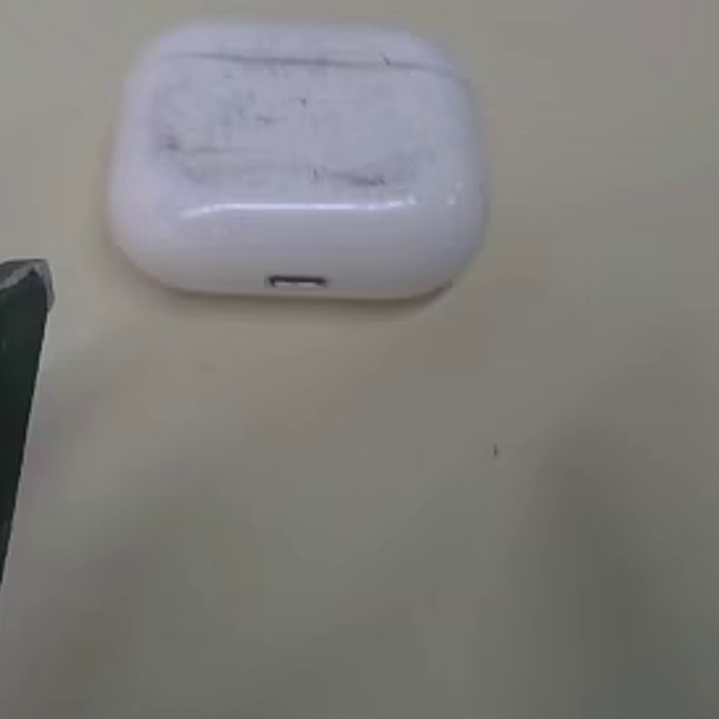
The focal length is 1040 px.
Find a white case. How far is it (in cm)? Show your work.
Position in the image: (301, 158)
Edges: (113, 160), (482, 160)
Apparent span = 482 − 113 = 369 px
True span ≈ 4.9 cm
Depth = focal length × true span ÷ apparent span = 1040 × 4.9 ÷ 369 = 13.8 cm
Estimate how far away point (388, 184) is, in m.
0.13
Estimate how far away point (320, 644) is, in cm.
10.0
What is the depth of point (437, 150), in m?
0.14
